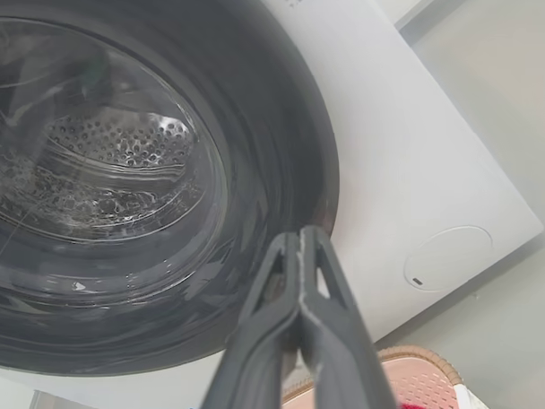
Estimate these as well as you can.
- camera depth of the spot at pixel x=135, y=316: 43.9 cm
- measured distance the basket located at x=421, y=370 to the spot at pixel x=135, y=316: 27.8 cm
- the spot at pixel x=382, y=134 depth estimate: 36.8 cm
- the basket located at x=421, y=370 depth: 40.0 cm
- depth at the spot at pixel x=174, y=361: 46.7 cm
